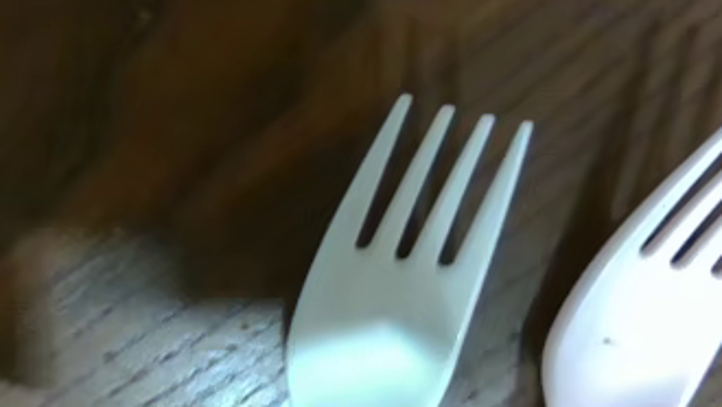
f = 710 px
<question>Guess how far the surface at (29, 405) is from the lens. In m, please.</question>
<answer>0.104 m.</answer>
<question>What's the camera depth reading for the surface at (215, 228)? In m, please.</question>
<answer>The surface at (215, 228) sits about 0.103 m away.</answer>
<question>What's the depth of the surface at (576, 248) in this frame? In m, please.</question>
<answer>0.113 m from the camera.</answer>
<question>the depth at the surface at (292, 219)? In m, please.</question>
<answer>0.104 m, roughly.</answer>
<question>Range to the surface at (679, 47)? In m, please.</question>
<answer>Depth: 0.108 m.</answer>
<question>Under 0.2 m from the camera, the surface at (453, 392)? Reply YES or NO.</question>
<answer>YES</answer>
